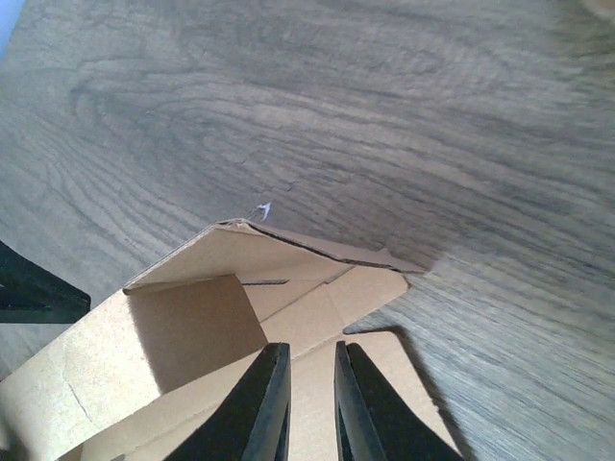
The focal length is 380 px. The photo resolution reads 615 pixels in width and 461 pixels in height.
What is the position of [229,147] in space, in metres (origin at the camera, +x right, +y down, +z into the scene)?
(-0.055, -0.059, 0.267)

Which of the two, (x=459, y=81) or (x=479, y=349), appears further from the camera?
(x=459, y=81)

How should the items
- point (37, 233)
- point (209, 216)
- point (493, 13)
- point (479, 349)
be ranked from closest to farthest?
point (479, 349) → point (493, 13) → point (209, 216) → point (37, 233)

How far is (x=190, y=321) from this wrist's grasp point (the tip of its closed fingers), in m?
0.037

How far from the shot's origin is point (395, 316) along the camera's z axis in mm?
191

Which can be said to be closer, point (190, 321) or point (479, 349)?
point (190, 321)

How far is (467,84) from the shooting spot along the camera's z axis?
0.194 m

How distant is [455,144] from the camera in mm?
192

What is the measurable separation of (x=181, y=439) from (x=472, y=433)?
0.590 ft

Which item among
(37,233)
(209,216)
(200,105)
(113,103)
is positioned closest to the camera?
(209,216)

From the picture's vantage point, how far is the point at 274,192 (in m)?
0.242

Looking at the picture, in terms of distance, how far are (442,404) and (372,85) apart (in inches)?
6.91

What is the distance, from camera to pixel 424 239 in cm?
19.1

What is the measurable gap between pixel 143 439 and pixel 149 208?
16.7 cm

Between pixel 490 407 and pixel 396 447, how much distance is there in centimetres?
14.0

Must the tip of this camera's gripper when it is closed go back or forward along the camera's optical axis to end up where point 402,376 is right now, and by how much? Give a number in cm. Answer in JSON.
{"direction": "forward", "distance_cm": 8.7}

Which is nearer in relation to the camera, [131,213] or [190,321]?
[190,321]

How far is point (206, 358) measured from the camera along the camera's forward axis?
104mm

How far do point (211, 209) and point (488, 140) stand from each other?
0.179 m

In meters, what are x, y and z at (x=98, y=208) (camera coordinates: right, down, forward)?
(-0.184, -0.019, 0.331)

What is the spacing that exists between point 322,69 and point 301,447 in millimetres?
225

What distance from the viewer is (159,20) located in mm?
337

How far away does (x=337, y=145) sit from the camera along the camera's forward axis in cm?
22.5

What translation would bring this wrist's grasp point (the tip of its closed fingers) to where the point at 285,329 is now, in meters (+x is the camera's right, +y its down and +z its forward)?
(-0.013, 0.024, 0.124)

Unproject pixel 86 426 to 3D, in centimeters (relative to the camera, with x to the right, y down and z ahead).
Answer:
(-6.1, 5.5, 10.3)

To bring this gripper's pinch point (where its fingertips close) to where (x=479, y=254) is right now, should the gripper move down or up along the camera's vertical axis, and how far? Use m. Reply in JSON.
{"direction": "up", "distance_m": 0.023}

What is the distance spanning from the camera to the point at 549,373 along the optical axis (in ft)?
0.514
